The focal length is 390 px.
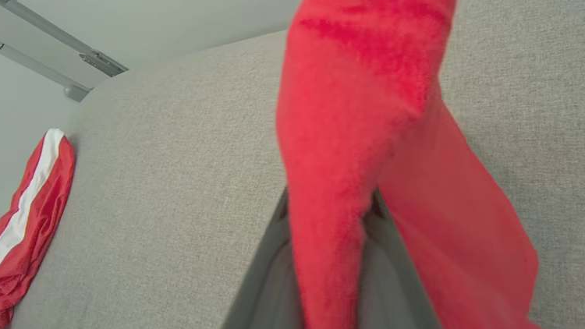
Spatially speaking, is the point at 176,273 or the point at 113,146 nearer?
the point at 176,273

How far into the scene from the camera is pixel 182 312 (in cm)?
35.5

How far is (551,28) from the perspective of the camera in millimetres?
254

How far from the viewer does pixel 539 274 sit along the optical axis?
0.208 meters

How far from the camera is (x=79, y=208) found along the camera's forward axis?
53.7 cm

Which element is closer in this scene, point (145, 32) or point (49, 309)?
point (49, 309)

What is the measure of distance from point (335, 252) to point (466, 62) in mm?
261

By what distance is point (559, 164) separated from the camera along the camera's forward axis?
21.9 cm

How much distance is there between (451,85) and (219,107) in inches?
10.07

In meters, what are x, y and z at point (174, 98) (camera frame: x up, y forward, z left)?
(0.086, 0.507, 0.154)

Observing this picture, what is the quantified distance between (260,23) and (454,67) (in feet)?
2.094

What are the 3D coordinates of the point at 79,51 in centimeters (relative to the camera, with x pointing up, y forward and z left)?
(32.0, 109.6, 60.4)

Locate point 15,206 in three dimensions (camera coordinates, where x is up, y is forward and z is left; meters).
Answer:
(-0.064, 0.619, 0.426)

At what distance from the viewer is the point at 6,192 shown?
0.986 metres

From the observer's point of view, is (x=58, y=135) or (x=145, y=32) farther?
(x=145, y=32)

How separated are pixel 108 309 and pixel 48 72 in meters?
0.867

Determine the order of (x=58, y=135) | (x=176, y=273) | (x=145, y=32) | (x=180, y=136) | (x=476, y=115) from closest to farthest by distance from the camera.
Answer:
(x=476, y=115), (x=176, y=273), (x=180, y=136), (x=58, y=135), (x=145, y=32)

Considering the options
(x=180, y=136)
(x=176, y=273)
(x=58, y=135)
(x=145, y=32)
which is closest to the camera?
(x=176, y=273)

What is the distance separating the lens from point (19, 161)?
1004mm

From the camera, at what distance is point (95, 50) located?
111.8 centimetres

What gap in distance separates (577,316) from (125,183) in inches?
18.15

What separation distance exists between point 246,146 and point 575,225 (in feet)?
0.894

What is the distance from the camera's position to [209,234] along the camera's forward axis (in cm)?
36.8
